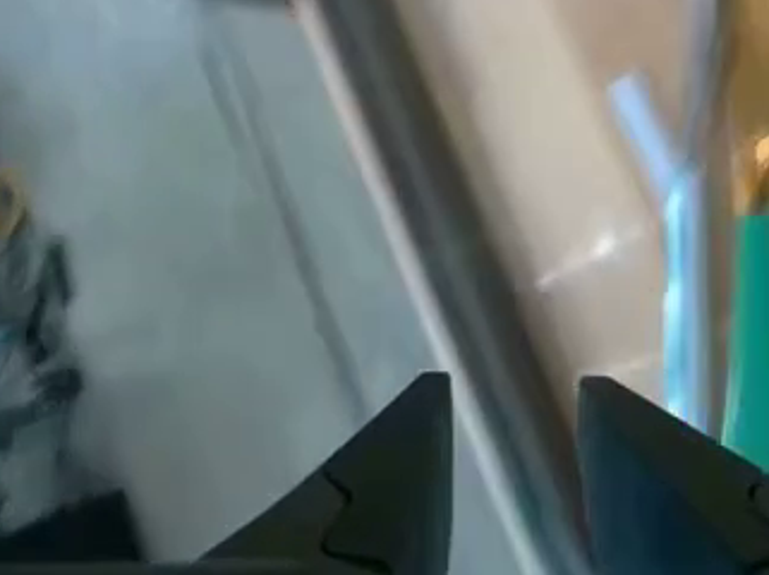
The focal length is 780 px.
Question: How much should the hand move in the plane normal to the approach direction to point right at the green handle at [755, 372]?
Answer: Right 2.7 in / down 1.5 in.

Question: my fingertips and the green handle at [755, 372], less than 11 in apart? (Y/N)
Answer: Y.

